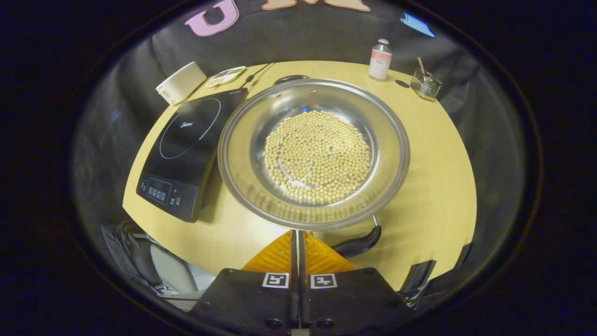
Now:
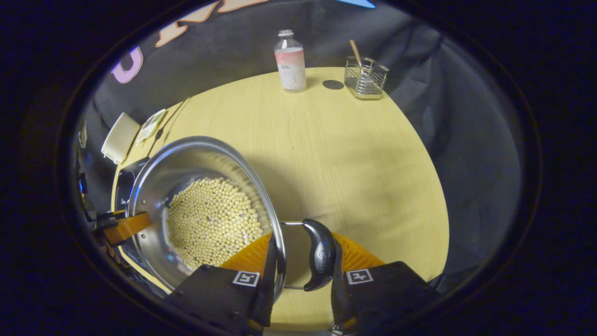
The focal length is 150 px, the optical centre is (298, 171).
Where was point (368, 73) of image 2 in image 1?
[429, 82]
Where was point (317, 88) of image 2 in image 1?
[392, 83]
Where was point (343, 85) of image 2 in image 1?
[409, 86]
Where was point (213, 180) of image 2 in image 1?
[333, 113]
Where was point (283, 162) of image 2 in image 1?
hidden
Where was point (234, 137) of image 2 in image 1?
hidden
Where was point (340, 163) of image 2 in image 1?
[414, 129]
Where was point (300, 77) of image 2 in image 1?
[385, 72]
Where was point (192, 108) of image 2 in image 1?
[283, 70]
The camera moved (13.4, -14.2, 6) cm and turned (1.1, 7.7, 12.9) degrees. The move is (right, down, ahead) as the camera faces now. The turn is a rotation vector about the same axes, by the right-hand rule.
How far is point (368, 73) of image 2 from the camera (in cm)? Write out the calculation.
Match in image 1: (429, 82)
Lens distortion: too large to triangulate
Estimated depth: about 22.6 cm
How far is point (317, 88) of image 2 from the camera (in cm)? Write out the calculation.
Match in image 1: (392, 83)
Lens distortion: too large to triangulate
Estimated depth: about 31.9 cm
